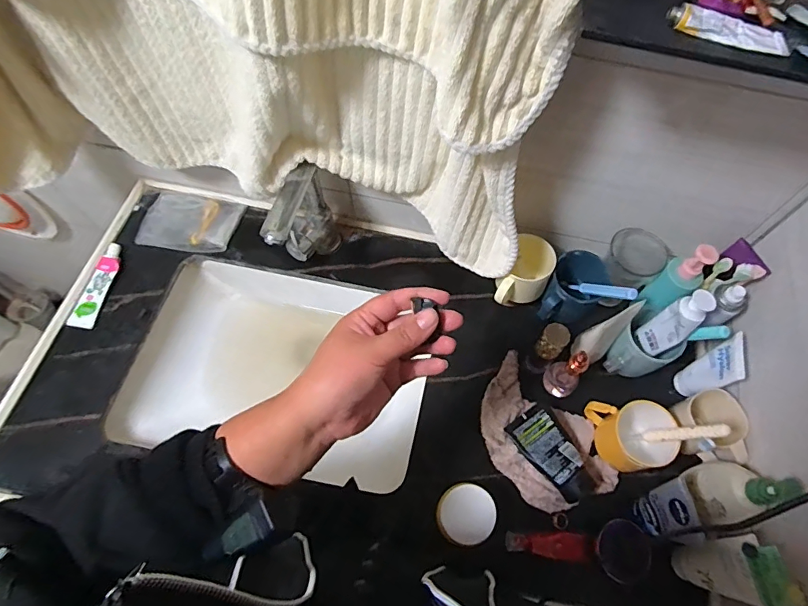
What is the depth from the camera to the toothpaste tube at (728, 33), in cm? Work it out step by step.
Opposite edges: (668, 13), (789, 49)
Physical size parallel to the image plane ~ 8.9 cm
Size in pixels = sqrt((789 - 668)**2 + (49 - 13)**2) = 126 px
Focal length ~ 460 px
Depth = focal length * physical size / size in pixels = 460 * 8.9 / 126 = 32.5 cm
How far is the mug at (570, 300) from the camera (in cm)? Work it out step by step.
Opposite edges: (591, 252), (562, 323)
Physical size parallel to the image plane ~ 11.8 cm
Size in pixels = sqrt((591 - 562)**2 + (323 - 252)**2) = 77 px
Depth = focal length * physical size / size in pixels = 460 * 11.8 / 77 = 70.5 cm
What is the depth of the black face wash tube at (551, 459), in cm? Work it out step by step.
Opposite edges: (522, 412), (583, 498)
Physical size parallel to the image plane ~ 13.9 cm
Size in pixels = sqrt((583 - 522)**2 + (498 - 412)**2) = 105 px
Depth = focal length * physical size / size in pixels = 460 * 13.9 / 105 = 60.9 cm
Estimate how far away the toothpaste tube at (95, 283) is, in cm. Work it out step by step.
Opposite edges: (120, 245), (77, 328)
Physical size parallel to the image plane ~ 14.4 cm
Size in pixels = sqrt((120 - 77)**2 + (328 - 245)**2) = 93 px
Depth = focal length * physical size / size in pixels = 460 * 14.4 / 93 = 71.2 cm
